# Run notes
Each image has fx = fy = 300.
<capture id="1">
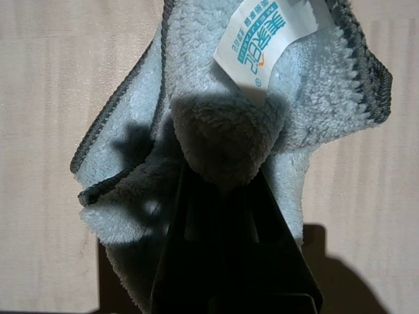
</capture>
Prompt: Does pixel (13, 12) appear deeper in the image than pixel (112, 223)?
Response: Yep

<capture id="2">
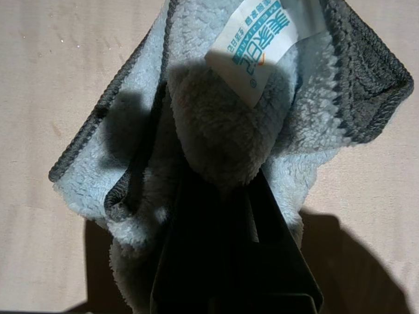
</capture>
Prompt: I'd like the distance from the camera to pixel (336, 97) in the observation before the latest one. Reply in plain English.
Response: 113 mm, roughly.

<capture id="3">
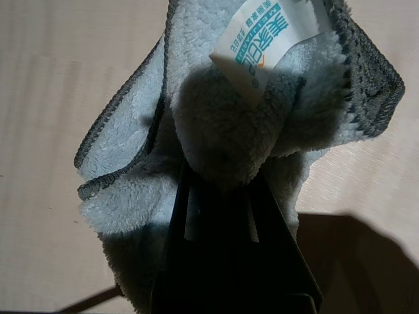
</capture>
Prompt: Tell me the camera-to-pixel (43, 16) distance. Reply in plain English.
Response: 183 mm from the camera.

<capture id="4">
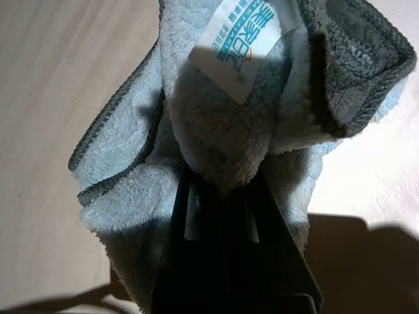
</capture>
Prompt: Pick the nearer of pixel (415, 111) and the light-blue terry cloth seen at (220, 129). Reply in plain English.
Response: I'd say the light-blue terry cloth seen at (220, 129).

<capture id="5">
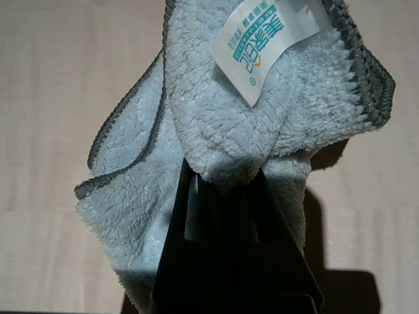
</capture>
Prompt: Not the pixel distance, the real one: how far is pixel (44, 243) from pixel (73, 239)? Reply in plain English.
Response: Around 21 mm, point to point.

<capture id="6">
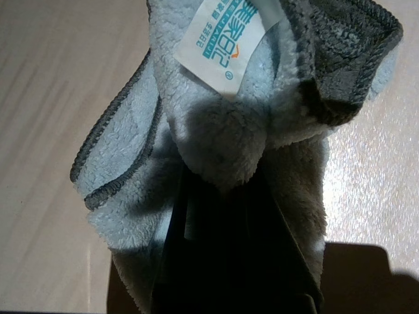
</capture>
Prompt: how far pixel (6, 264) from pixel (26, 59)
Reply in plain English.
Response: ~102 mm

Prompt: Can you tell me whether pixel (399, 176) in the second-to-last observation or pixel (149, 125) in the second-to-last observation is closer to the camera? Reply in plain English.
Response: That would be pixel (149, 125) in the second-to-last observation.

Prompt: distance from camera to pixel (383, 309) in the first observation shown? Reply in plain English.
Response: About 169 mm.

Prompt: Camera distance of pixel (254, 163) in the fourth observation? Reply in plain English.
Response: Estimated at 101 mm.

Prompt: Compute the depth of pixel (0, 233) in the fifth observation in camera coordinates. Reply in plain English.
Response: The depth is 192 mm.

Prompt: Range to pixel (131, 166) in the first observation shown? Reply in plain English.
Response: About 119 mm from the camera.

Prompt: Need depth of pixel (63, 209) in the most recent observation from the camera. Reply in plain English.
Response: Close to 144 mm.

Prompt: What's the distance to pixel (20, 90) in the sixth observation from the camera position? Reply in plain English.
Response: It's about 141 mm away.

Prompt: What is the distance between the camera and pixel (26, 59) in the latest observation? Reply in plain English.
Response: Depth: 141 mm.

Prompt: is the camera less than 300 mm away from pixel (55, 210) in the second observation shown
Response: Yep

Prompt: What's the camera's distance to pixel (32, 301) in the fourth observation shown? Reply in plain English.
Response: Estimated at 166 mm.

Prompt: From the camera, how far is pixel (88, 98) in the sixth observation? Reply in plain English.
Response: It's roughly 142 mm from the lens.

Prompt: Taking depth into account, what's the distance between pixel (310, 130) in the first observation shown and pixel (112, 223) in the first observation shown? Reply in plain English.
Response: Around 83 mm.

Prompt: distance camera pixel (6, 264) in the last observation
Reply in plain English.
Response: It's 144 mm away.

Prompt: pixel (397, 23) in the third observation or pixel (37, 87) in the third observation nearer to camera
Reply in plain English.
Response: I'd say pixel (397, 23) in the third observation.

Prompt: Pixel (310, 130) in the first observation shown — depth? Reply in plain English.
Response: I'd estimate 118 mm.

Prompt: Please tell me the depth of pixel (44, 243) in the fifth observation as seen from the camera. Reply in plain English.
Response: About 186 mm.

